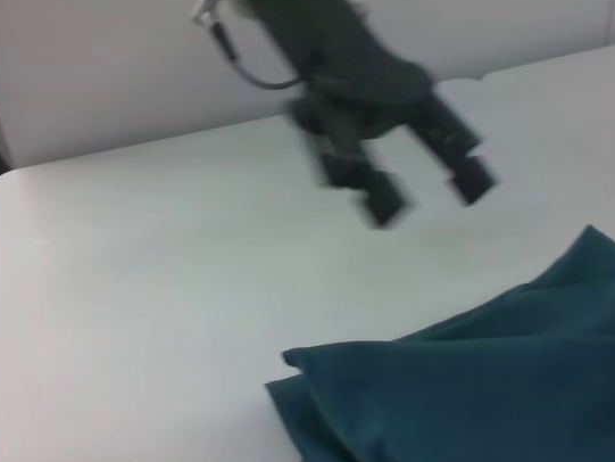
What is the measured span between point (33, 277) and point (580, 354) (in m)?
0.44

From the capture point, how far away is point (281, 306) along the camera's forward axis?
52.8cm

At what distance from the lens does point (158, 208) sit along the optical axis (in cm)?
67.0

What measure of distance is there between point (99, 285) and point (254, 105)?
32.1 cm

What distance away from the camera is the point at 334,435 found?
40.7 centimetres

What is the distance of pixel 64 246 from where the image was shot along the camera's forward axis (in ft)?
2.08

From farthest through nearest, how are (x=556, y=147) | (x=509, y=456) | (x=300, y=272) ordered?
(x=556, y=147)
(x=300, y=272)
(x=509, y=456)

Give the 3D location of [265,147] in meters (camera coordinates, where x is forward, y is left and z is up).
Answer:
(0.753, 0.046, 0.091)

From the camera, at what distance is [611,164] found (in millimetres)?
646

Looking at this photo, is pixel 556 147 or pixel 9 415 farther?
pixel 556 147

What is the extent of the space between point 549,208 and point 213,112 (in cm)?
39.9

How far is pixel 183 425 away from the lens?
44.1 centimetres

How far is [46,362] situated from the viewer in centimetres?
50.6

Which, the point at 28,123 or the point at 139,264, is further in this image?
the point at 28,123

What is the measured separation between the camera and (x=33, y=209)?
0.69 m

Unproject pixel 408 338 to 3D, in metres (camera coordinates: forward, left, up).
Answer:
(0.481, -0.071, -0.076)

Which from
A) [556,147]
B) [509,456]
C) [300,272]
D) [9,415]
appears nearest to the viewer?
[509,456]

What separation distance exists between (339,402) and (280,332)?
0.323 ft

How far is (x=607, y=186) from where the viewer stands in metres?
0.61

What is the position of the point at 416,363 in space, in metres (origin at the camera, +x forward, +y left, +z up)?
(0.434, -0.069, -0.084)

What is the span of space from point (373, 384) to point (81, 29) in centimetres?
50.4

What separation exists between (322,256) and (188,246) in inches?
4.87
